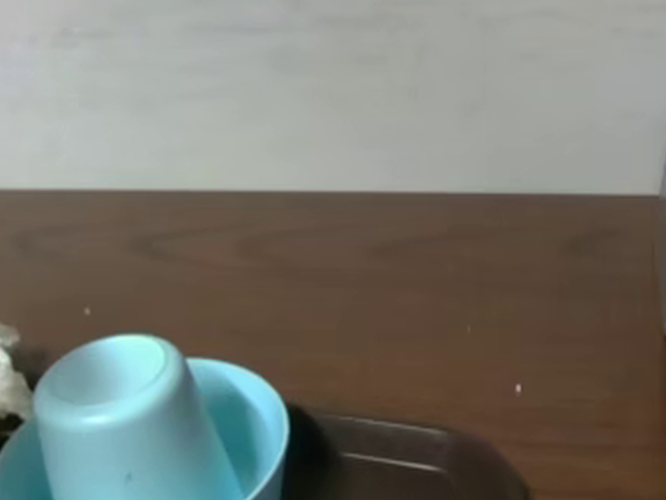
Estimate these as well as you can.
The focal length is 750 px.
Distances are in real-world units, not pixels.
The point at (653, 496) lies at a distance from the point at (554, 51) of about 0.35 metres.
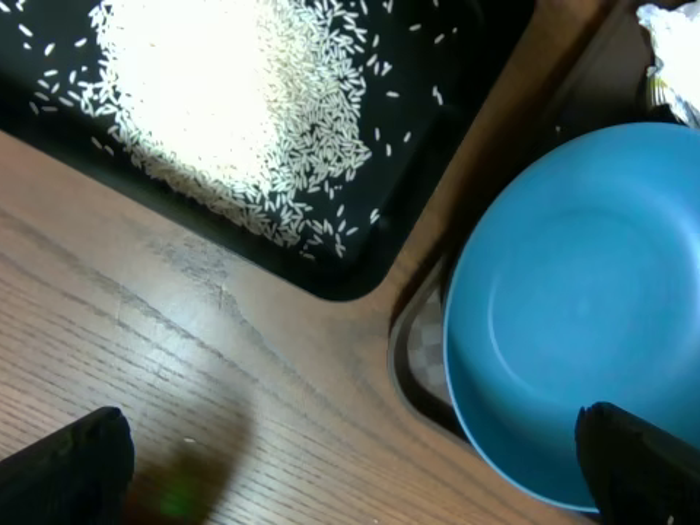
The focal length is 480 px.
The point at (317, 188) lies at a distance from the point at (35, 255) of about 0.15 metres.
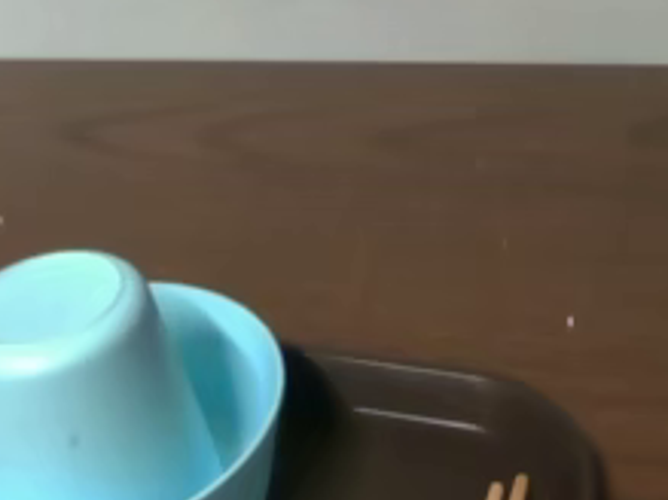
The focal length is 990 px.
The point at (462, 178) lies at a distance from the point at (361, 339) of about 0.14 metres.
